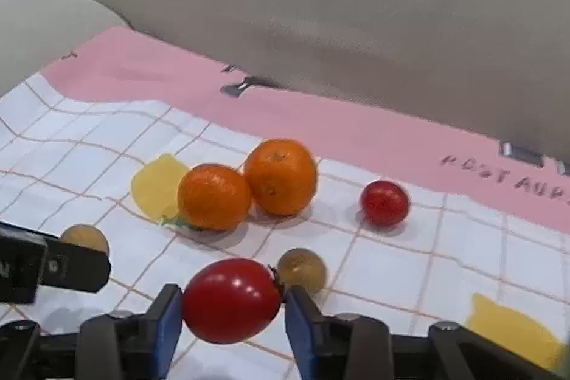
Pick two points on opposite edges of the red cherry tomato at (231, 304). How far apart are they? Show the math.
Actual size ≈ 2.5 cm
Edges: (214, 262), (245, 339)
Size in pixels = √((245 − 214)² + (339 − 262)²) = 83 px
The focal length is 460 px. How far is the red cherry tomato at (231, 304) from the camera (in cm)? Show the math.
Distance = focal length × actual size / size in pixels = 460 × 2.5 / 83 = 13.9 cm
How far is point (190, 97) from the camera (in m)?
0.400
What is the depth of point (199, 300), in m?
0.132
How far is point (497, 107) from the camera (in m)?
0.365
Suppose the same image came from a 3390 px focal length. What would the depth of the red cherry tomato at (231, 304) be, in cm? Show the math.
Distance = focal length × actual size / size in pixels = 3390 × 2.5 / 83 = 102.1 cm
